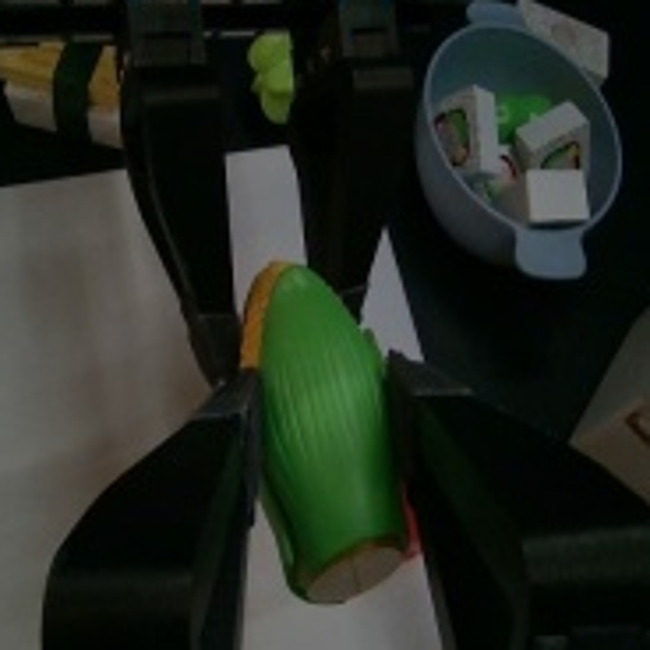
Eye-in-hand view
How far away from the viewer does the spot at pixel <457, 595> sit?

10.9 cm.

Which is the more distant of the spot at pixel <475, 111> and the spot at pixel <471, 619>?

The spot at pixel <475, 111>.

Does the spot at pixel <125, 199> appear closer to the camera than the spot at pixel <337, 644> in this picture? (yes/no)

No.

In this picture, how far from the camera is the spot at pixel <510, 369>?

29.3 cm.

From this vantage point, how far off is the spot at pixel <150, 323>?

27.3 cm.

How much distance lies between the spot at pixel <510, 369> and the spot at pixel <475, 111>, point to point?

10.0 cm.

